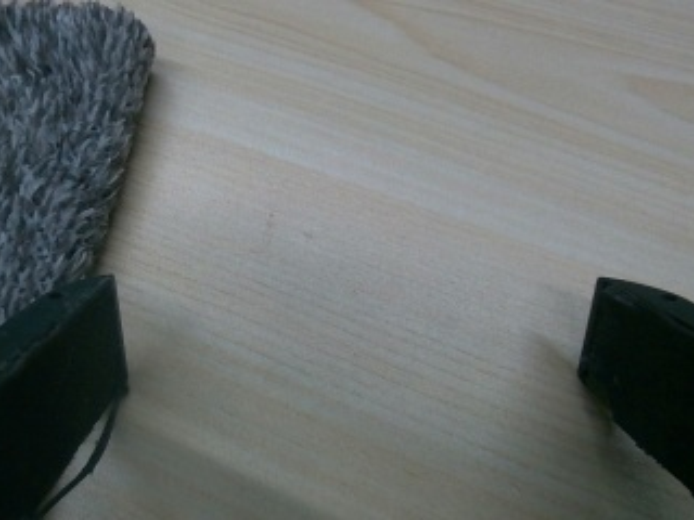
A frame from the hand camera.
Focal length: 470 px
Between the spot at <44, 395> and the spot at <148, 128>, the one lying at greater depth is the spot at <148, 128>.
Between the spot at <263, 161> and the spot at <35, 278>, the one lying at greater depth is the spot at <263, 161>.
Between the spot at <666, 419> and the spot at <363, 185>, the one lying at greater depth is the spot at <363, 185>.
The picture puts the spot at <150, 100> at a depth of 5in.
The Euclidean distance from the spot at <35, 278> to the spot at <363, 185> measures 3in.
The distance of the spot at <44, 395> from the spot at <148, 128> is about 3in.
